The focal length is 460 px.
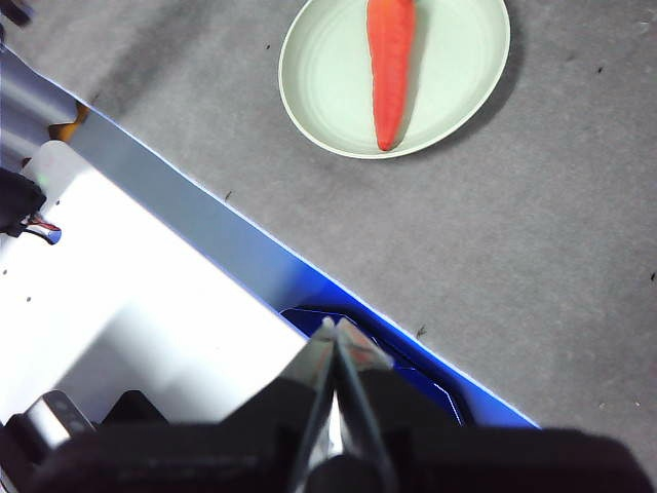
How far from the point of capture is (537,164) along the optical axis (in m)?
0.359

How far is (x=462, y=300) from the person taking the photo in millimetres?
351

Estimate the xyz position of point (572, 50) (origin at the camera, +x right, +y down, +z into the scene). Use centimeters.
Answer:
(18.9, -15.6, 37.2)

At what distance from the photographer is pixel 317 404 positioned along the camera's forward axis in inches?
3.66

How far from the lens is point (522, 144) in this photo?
36.6cm

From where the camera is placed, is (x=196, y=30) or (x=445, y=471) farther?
(x=196, y=30)

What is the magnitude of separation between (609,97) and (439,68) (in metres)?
0.133

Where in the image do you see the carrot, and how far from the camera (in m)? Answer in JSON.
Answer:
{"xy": [390, 63], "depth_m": 0.383}

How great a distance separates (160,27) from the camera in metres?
0.511

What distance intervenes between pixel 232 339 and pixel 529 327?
0.766 feet

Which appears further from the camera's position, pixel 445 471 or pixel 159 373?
pixel 159 373

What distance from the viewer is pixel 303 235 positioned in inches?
15.84

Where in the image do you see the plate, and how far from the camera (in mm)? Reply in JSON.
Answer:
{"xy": [452, 73], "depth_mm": 392}

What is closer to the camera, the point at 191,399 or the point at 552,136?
the point at 552,136

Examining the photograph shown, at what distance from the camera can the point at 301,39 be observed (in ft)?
1.401

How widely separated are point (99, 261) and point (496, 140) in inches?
15.07

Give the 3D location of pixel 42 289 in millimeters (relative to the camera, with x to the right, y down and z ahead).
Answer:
(-296, 44, 467)

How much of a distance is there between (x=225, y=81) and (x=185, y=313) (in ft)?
0.767

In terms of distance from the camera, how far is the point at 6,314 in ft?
1.553
